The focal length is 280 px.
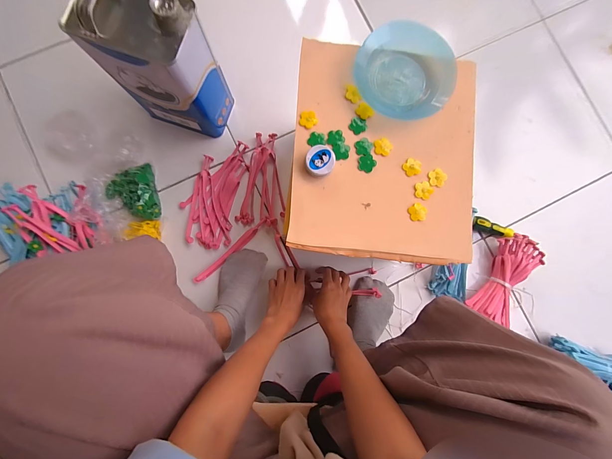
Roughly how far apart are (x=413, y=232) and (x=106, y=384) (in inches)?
13.91

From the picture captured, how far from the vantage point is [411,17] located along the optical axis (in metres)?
0.845

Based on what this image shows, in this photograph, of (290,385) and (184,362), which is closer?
(184,362)

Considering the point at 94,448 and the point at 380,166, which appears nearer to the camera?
the point at 94,448

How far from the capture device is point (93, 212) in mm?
513

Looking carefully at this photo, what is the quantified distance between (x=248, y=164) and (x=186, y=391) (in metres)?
0.440

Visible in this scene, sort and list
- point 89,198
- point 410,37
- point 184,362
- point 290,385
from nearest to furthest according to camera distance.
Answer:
point 184,362, point 410,37, point 89,198, point 290,385

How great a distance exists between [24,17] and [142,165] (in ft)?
1.600

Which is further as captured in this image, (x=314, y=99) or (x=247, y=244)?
(x=247, y=244)

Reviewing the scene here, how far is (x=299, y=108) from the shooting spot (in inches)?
14.58

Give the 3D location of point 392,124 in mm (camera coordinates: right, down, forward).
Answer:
(114, -138, 369)

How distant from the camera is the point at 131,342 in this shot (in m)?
0.252

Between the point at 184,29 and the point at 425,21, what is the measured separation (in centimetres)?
77.2

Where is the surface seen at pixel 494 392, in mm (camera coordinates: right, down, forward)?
(178, 154, 264)

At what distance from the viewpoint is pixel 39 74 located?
23.59 inches

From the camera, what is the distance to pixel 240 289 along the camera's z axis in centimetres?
53.6

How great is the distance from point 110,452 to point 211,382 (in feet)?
0.330

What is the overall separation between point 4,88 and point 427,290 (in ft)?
3.267

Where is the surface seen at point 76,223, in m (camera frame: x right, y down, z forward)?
(-0.431, -0.012, 0.523)

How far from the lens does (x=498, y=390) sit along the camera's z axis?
262 millimetres

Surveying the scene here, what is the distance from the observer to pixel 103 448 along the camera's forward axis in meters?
0.229

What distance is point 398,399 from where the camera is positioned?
338 mm

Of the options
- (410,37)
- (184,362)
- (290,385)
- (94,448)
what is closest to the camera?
(94,448)
